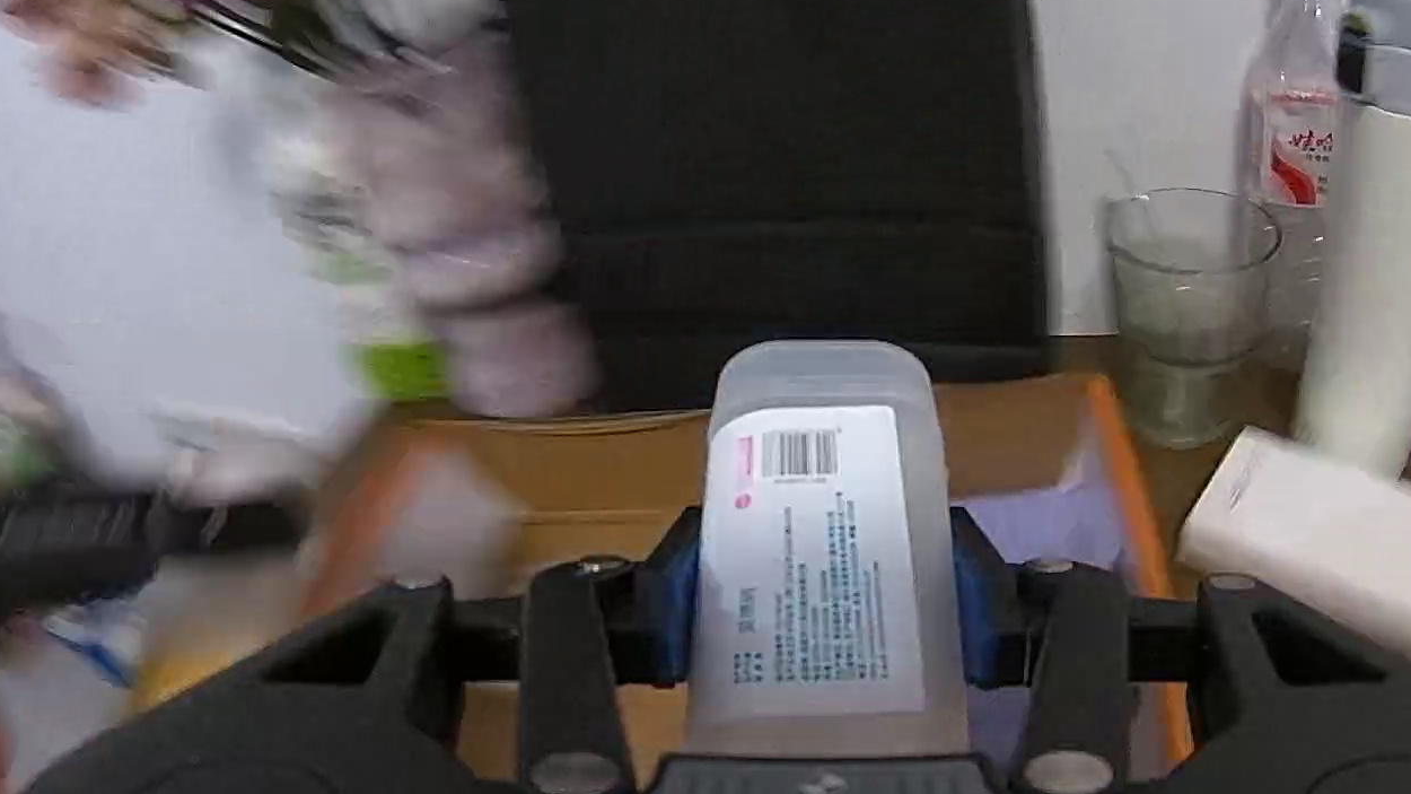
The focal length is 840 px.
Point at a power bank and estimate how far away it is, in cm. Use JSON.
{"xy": [1350, 559], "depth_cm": 28.0}
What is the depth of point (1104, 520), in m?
0.299
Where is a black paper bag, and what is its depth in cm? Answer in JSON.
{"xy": [769, 79], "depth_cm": 35.6}
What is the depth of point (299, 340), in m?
0.745
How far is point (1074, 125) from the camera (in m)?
0.431
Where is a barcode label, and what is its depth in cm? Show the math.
Pixel: (820, 531)
Opposite edges: (702, 580), (915, 576)
Size in the image = sqrt((915 - 702)**2 + (580 - 576)**2) = 213 px
True size ~ 2.9 cm
Distance from the camera = focal length * true size / size in the image = 840 * 2.9 / 213 = 11.4 cm
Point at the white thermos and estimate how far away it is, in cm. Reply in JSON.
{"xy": [1390, 215], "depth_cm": 26.9}
